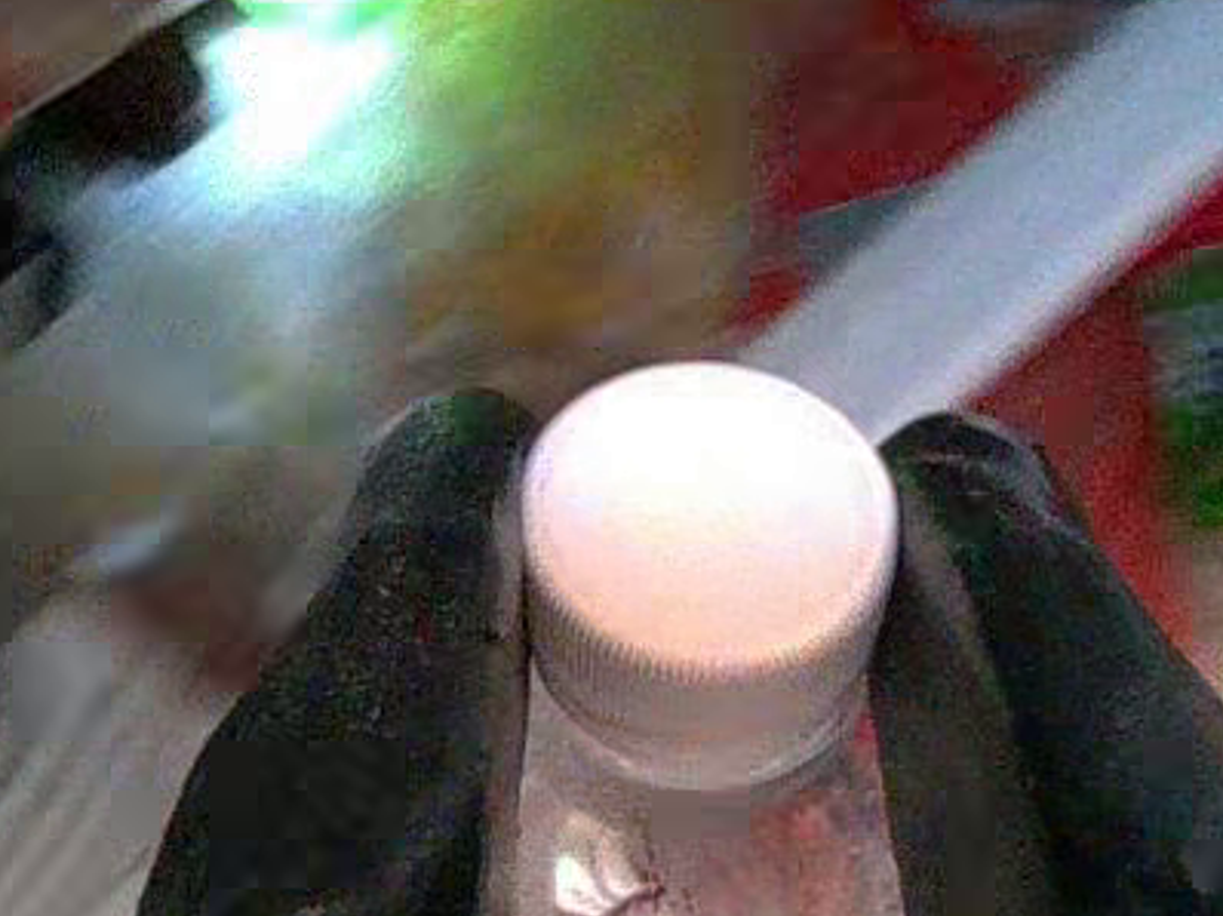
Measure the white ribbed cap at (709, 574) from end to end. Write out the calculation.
Physical size ≈ 3.2 cm
Edges: (709, 364), (709, 785)
Size in pixels = 785 − 364 = 421 px
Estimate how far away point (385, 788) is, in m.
0.061
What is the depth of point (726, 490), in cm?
8.7
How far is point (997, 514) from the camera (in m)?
0.081
